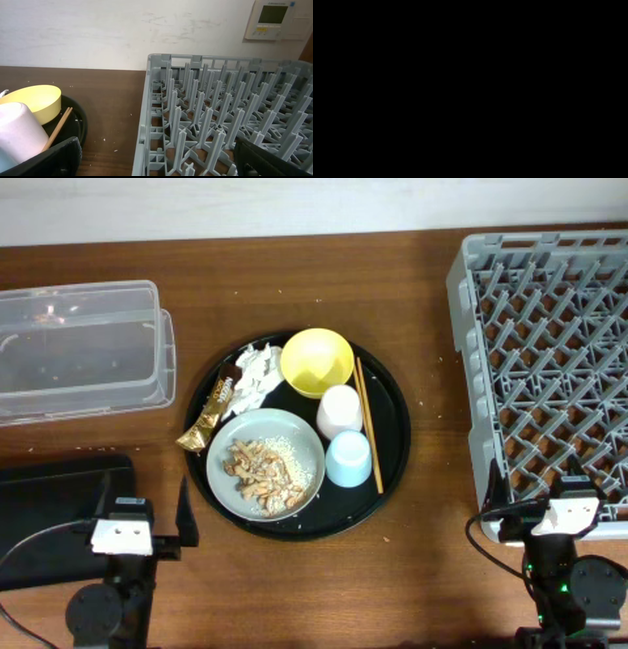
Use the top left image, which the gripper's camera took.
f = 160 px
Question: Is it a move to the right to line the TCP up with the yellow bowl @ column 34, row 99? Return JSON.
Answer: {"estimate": false}

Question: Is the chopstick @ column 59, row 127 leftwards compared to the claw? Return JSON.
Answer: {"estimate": true}

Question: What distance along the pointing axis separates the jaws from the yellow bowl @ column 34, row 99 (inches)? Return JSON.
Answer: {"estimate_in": 10.3}

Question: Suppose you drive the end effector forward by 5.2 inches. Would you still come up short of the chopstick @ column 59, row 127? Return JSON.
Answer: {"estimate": true}

